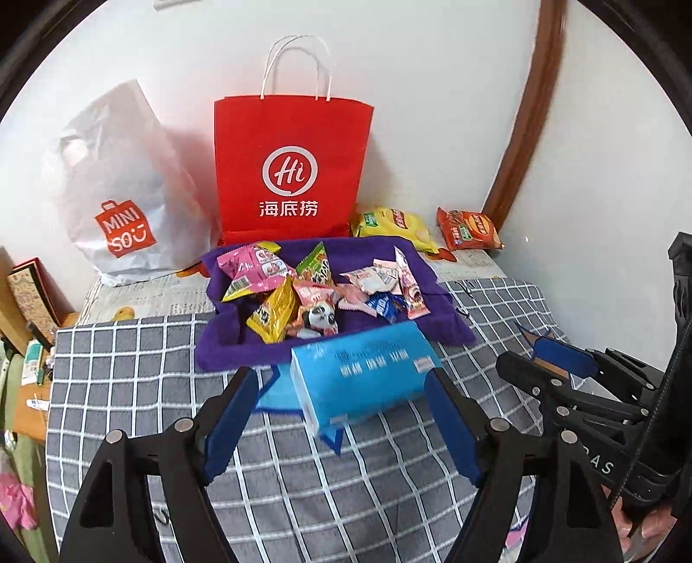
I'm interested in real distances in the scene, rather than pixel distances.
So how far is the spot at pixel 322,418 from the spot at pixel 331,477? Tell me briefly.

approx 7.3 cm

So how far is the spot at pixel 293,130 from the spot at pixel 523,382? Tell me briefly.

approx 38.7 cm

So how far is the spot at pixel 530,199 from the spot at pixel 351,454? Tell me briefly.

approx 72.6 cm

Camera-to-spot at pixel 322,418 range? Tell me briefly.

Depth: 22.4 cm.

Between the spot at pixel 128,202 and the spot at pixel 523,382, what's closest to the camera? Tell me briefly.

Closer: the spot at pixel 523,382

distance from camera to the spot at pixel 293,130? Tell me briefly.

31.7 cm.

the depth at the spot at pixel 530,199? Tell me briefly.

It's roughly 54.8 cm from the lens.

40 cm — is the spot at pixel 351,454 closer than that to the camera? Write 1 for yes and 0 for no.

1

